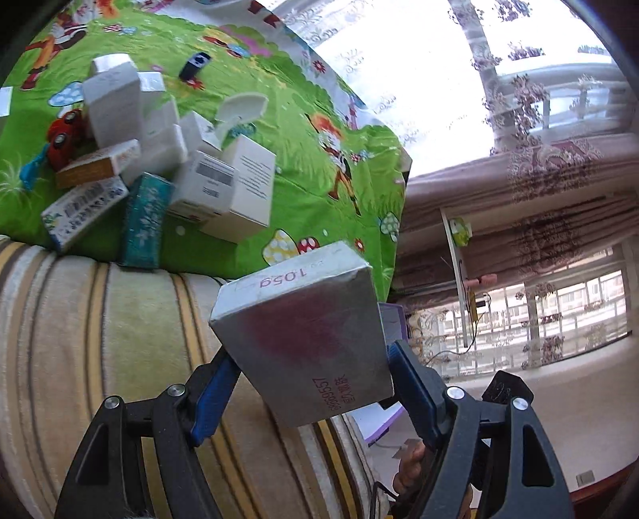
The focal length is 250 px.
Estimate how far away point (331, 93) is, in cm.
53.6
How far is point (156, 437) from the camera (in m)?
0.05
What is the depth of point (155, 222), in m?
0.15
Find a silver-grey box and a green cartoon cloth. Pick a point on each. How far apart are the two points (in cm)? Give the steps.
Silver-grey box: pixel (303, 339), depth ≈ 9.7 cm
Green cartoon cloth: pixel (319, 167), depth ≈ 42.0 cm
Offset across the image ≈ 22.4 cm
Depth offset = 42.0 - 9.7 = 32.3 cm
Straight-line distance = √(offset across the image² + depth offset²) = √(22.4² + 32.3²) = 39.3 cm
